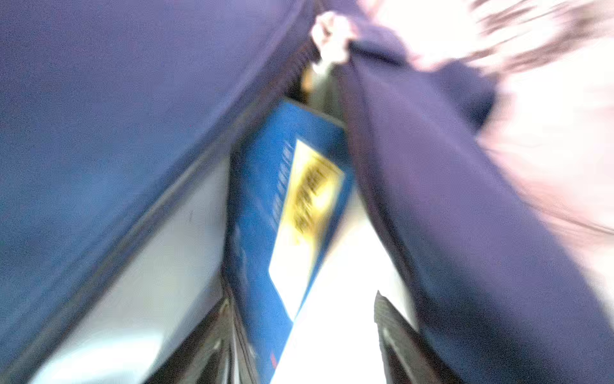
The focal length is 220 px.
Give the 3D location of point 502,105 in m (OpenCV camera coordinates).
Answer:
(0.103, -0.039, 0.110)

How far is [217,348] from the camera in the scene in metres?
0.079

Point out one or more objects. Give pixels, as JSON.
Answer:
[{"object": "yellow label", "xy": [309, 198]}]

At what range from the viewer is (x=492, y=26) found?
111mm

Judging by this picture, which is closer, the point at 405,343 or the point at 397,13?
the point at 405,343

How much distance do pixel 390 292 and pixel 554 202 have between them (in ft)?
0.288

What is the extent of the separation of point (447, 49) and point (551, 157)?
73 mm

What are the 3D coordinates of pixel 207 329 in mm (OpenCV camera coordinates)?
(-32, 46, 74)

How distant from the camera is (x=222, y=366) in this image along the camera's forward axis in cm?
8.5

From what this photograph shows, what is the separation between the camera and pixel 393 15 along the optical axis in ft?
0.468

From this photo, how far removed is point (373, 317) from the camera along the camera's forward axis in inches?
3.83

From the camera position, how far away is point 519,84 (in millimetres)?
106

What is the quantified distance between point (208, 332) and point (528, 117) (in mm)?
164

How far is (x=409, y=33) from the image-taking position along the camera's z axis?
0.137 metres

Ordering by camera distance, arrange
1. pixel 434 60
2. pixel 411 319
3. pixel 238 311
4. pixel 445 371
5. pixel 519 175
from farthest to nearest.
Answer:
1. pixel 238 311
2. pixel 434 60
3. pixel 519 175
4. pixel 411 319
5. pixel 445 371

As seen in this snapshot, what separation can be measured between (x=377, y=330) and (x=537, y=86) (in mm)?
129
